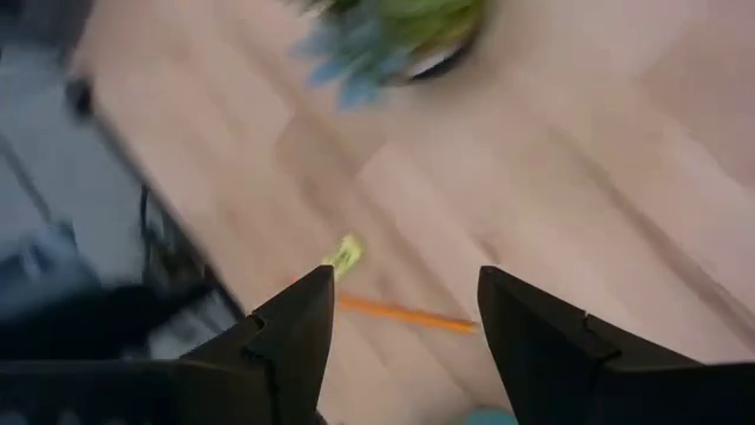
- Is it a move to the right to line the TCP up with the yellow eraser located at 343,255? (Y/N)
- N
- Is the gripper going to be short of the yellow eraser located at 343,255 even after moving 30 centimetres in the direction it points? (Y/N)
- N
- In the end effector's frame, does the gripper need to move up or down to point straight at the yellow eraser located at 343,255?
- The gripper should go down.
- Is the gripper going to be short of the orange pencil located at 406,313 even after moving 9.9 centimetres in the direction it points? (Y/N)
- Y
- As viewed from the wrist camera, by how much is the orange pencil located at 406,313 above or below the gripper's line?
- A correction of 13.2 centimetres down.
